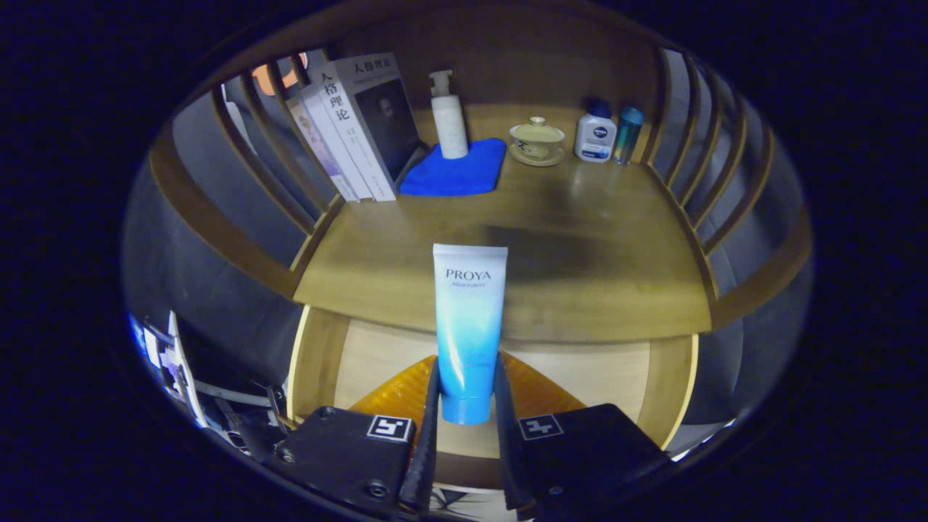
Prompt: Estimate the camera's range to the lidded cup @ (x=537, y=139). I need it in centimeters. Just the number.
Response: 26.7

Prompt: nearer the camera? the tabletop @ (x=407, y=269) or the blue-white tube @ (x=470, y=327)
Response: blue-white tube

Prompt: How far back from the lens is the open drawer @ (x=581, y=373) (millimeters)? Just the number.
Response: 260

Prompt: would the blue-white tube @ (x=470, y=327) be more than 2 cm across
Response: yes

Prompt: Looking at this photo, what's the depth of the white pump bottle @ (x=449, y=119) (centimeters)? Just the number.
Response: 27.5

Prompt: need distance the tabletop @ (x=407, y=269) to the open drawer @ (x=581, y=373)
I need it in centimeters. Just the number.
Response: 27.6

